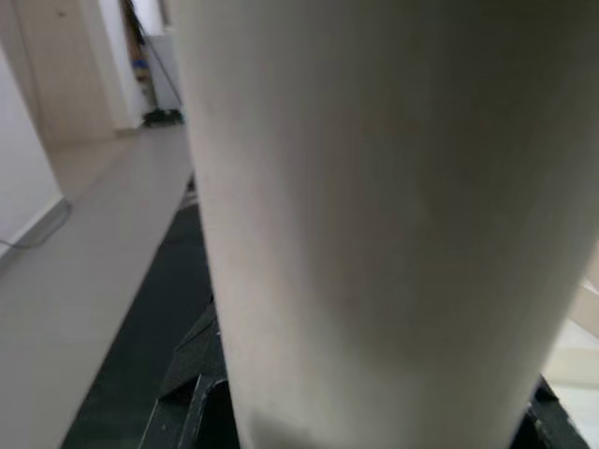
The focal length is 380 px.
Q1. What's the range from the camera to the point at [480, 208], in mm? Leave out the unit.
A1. 43

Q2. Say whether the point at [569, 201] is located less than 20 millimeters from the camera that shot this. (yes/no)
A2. no

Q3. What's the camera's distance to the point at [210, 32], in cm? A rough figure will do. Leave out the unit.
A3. 4

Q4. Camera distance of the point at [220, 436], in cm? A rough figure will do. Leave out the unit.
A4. 6

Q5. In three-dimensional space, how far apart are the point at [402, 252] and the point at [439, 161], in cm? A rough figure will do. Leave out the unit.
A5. 1

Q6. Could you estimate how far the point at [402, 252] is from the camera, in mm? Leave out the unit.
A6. 46

